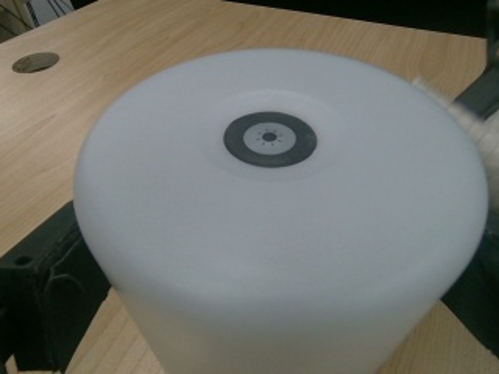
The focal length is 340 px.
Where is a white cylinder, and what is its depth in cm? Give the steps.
Pixel: (281, 190)
Endpoints: (77, 211), (485, 211)
Size in the image = 485 - 77 = 408 px
Real size: about 6.9 cm
Depth = focal length * real size / size in the image = 340 * 6.9 / 408 = 5.8 cm
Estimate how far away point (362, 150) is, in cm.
6.3
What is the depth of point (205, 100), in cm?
7.6
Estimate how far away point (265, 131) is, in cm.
6.8
